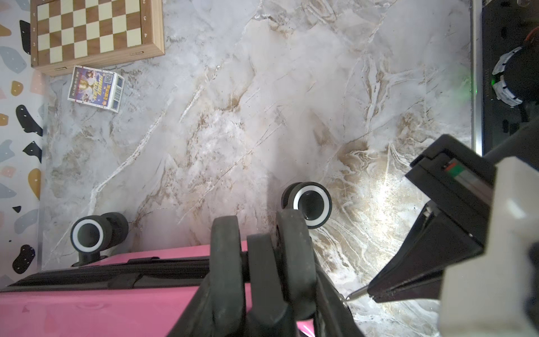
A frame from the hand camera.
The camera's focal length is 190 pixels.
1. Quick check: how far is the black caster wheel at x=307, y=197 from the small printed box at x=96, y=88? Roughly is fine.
39 cm
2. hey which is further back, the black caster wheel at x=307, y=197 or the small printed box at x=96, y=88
the small printed box
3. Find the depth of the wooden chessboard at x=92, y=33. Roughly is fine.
31 cm
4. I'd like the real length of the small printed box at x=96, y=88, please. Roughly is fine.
9 cm
